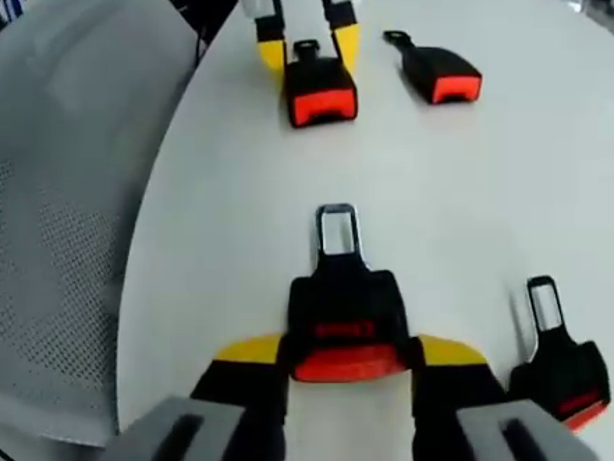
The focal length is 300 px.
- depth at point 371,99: 21.5 centimeters.
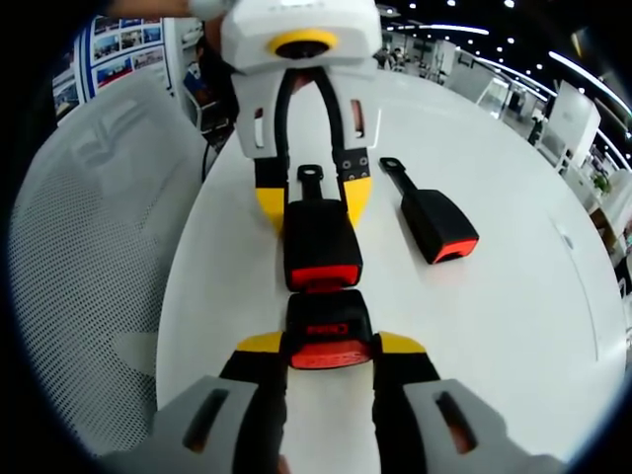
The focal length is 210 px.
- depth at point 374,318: 13.3 centimeters.
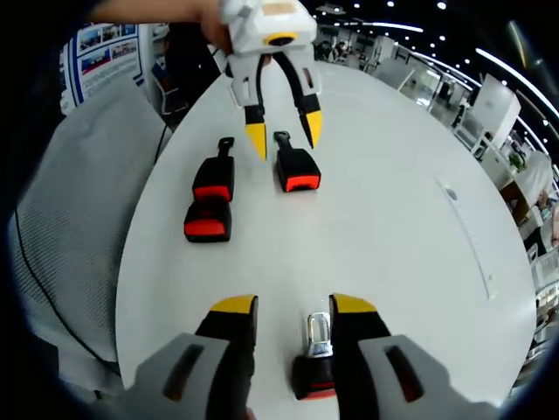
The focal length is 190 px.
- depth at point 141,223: 19.5 centimeters.
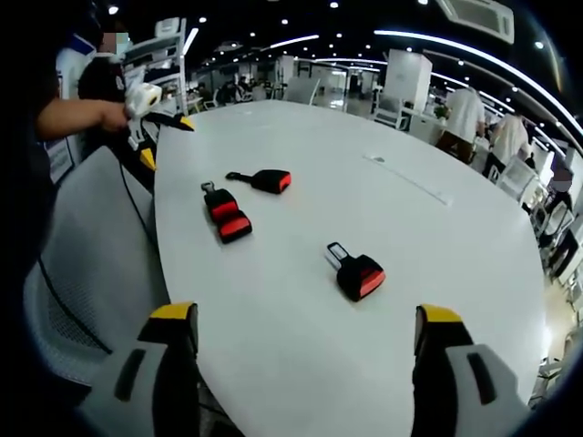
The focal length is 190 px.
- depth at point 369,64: 361.2 centimeters.
